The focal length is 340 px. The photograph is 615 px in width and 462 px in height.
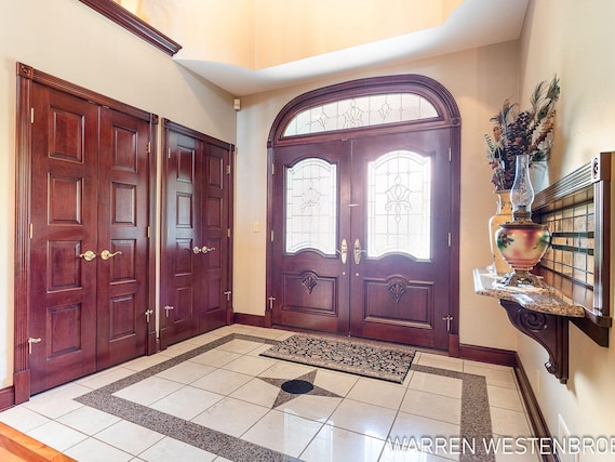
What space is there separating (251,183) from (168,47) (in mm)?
1666

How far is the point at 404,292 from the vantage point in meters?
3.43

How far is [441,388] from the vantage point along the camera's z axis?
2537 millimetres

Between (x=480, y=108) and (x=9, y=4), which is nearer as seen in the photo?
(x=9, y=4)

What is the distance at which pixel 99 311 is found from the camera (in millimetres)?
2685

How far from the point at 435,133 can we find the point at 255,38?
2.13 meters

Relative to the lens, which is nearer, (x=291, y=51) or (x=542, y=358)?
(x=542, y=358)

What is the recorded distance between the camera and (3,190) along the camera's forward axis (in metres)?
2.11

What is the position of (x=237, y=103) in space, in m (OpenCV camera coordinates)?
(-0.89, -1.61, 4.22)

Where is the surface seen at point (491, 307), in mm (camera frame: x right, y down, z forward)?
(1669, 699, 3107)

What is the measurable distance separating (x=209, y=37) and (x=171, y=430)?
339 cm

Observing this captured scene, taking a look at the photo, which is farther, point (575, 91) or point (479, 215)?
point (479, 215)

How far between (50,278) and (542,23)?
3.63m

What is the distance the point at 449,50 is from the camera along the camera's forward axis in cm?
322

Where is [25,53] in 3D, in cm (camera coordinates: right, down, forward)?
(-190, -119, 220)

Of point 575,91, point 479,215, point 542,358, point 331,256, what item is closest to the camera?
point 575,91

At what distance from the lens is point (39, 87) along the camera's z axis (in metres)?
2.26

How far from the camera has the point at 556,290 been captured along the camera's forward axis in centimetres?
146

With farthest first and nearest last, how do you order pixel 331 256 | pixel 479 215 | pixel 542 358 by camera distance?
pixel 331 256, pixel 479 215, pixel 542 358

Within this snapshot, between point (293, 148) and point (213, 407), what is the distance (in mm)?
2796

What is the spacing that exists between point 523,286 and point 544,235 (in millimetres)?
236

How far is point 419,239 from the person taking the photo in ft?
11.1

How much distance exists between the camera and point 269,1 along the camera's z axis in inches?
140
